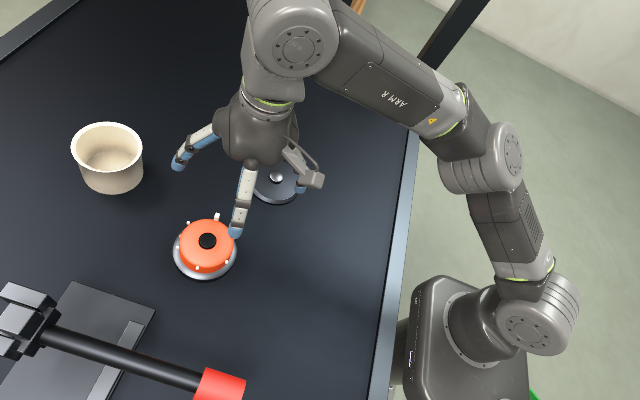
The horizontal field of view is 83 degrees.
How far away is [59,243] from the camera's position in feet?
2.048

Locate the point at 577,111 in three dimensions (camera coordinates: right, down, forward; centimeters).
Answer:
(237.7, -81.7, 332.9)

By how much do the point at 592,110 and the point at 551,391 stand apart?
9.368 ft

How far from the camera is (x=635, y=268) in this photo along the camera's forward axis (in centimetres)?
248.3

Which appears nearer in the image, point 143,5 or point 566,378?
point 143,5

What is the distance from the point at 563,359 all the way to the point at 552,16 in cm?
291.3

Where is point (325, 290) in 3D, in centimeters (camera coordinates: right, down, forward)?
(1.1, 18.8, 74.8)

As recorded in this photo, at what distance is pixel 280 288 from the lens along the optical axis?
71.8cm

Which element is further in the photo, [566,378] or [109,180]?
[566,378]

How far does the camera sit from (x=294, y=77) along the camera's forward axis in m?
0.325

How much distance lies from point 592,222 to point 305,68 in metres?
2.999

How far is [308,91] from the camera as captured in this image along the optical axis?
1023 mm

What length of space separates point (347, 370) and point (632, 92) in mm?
4417

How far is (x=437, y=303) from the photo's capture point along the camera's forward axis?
2.617ft

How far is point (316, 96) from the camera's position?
1025 mm

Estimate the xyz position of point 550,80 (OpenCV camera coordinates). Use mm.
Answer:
(2207, -1144, 3452)

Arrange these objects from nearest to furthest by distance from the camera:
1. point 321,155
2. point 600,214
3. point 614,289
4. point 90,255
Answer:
point 90,255
point 321,155
point 614,289
point 600,214

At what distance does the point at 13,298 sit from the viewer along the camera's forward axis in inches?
17.12

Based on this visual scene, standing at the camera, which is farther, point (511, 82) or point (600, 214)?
point (511, 82)

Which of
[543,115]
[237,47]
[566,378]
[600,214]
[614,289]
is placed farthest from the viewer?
[543,115]

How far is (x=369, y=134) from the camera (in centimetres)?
102.3

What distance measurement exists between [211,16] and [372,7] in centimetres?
234.5

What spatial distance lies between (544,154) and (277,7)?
3.085 meters
